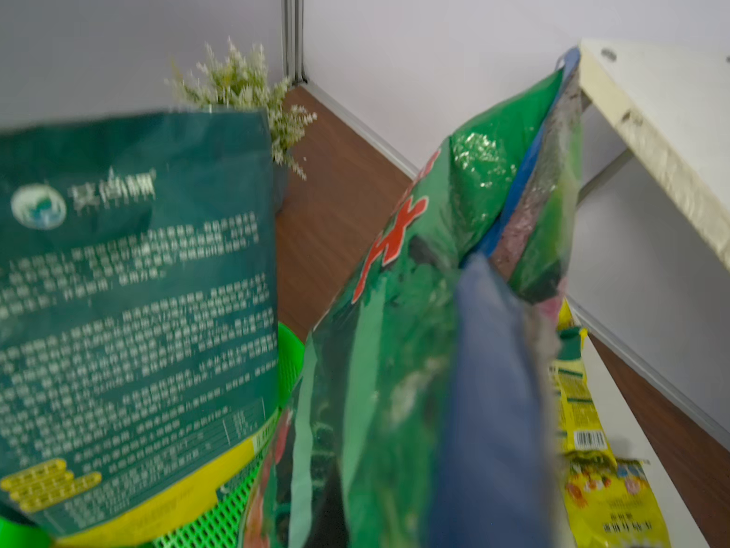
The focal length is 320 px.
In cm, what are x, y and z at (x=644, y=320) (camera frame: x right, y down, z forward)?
(40.7, 6.4, 47.9)

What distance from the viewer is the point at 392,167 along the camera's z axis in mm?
691

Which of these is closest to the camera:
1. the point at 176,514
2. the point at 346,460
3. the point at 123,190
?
the point at 346,460

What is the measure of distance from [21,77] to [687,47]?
2.472 ft

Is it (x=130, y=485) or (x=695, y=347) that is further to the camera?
(x=695, y=347)

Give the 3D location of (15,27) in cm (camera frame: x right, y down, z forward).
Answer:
(-41.8, -27.3, 36.0)

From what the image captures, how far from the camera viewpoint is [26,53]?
1.243 ft

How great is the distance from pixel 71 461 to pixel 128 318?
0.106m

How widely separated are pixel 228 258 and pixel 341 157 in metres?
0.551

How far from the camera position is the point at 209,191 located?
14.5cm

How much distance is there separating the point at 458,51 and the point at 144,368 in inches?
19.81

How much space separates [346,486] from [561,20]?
1.584 ft

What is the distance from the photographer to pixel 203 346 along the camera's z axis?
0.618 feet

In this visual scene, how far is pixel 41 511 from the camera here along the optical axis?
0.619 ft

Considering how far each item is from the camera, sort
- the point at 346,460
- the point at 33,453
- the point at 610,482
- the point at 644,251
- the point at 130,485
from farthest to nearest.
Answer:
the point at 644,251, the point at 610,482, the point at 130,485, the point at 33,453, the point at 346,460

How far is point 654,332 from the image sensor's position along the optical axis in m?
0.480

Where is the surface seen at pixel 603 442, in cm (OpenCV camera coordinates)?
(28.7, 18.9, 39.3)

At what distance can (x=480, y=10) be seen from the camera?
0.406 metres

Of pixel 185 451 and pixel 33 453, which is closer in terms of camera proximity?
pixel 33 453

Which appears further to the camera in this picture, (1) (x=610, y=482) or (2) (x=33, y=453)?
(1) (x=610, y=482)

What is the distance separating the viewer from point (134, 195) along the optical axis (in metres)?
0.127

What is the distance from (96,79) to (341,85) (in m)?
0.392

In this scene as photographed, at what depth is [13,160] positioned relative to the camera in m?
0.102
